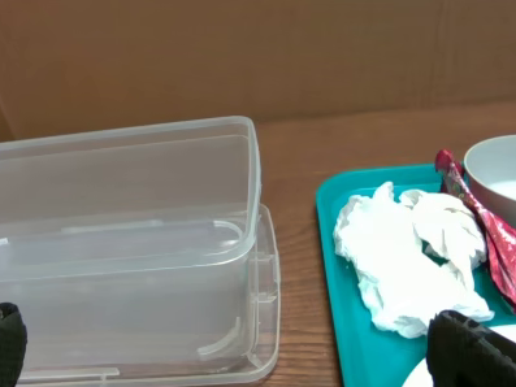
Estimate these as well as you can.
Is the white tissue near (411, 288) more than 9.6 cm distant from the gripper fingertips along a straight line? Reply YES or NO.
YES.
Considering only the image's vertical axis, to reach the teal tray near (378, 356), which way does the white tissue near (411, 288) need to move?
Down.
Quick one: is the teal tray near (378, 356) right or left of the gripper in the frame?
Right.
